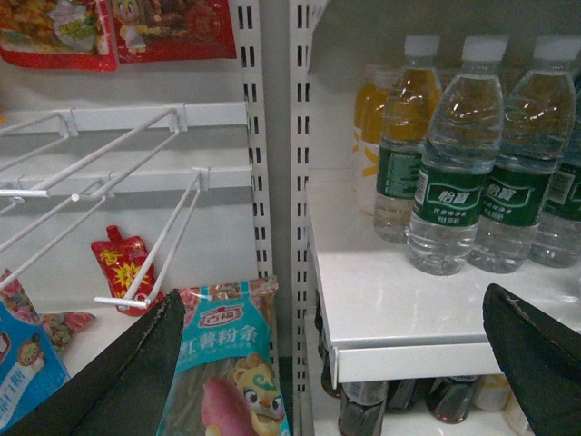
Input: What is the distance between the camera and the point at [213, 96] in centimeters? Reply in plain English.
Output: That's 52.4 cm.
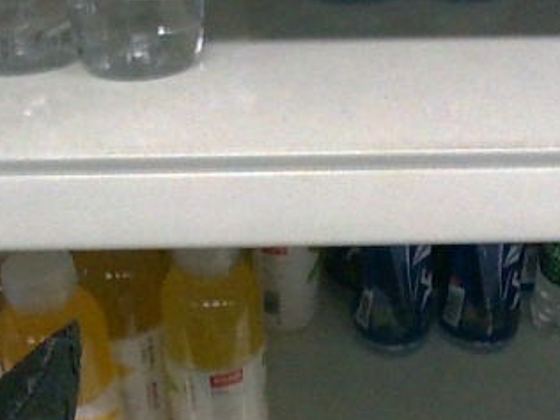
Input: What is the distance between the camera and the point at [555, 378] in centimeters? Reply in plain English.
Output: That's 57.8 cm.
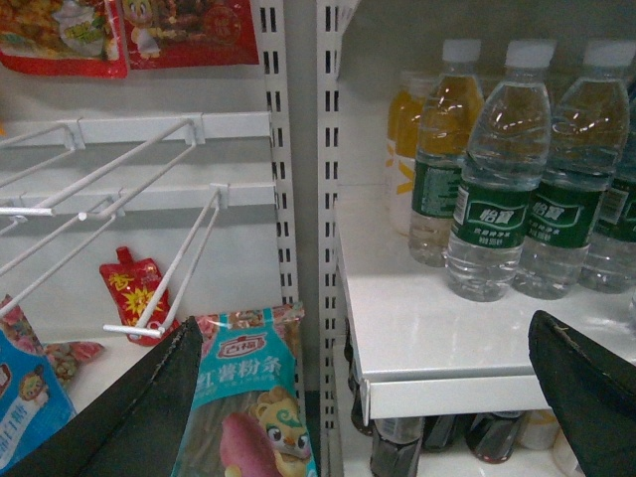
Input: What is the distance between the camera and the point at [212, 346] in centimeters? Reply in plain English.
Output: That's 63.5 cm.
